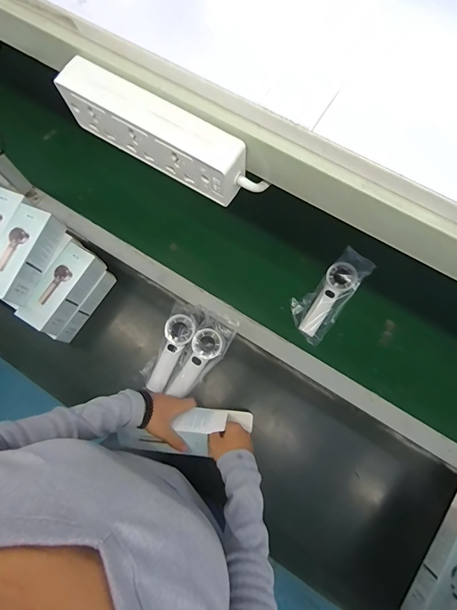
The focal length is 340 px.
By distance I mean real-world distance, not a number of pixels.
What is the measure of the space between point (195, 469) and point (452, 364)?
56.8cm

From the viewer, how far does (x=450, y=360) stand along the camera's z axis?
2.211 ft

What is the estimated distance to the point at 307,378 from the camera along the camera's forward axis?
2.134 ft

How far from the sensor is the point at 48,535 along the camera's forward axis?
0.219 m

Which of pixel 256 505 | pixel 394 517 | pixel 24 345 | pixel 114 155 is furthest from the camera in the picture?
pixel 114 155

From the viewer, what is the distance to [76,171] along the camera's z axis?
83.4 cm

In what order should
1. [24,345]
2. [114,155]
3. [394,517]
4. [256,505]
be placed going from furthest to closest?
1. [114,155]
2. [24,345]
3. [394,517]
4. [256,505]

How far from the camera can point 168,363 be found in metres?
0.653

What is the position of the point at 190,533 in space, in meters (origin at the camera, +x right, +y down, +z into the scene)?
(-0.032, 0.193, 0.283)

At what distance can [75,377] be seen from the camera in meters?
0.691

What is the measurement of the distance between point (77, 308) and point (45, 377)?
6.53 inches

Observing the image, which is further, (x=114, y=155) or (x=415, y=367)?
(x=114, y=155)

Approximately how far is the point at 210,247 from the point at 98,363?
1.143 feet

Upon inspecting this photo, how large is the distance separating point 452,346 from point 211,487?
0.565 metres

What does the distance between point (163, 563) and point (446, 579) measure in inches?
20.81

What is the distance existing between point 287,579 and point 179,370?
1.093m

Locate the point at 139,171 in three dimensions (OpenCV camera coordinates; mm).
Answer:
(-218, -326, 821)

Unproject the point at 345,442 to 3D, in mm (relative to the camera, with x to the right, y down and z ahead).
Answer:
(231, 271, 663)

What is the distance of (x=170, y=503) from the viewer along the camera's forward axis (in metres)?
0.299

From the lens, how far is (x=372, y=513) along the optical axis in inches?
25.47

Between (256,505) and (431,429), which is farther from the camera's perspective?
(431,429)

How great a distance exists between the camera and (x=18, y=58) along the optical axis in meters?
0.693
